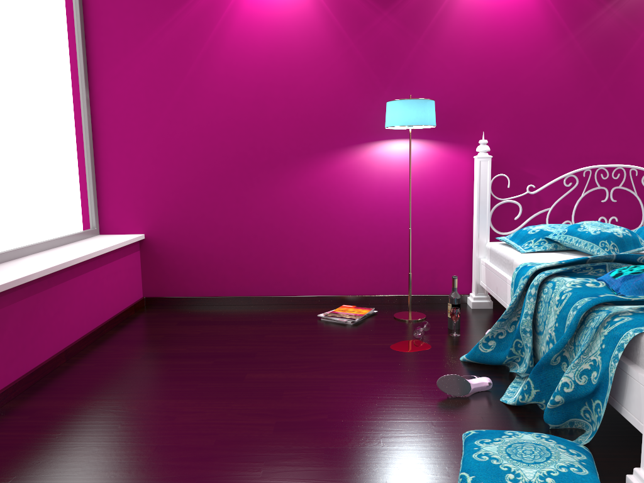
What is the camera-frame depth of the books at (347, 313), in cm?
352.7
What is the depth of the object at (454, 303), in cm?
321.9
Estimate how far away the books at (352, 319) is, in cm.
353.5
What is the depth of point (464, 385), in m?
2.295
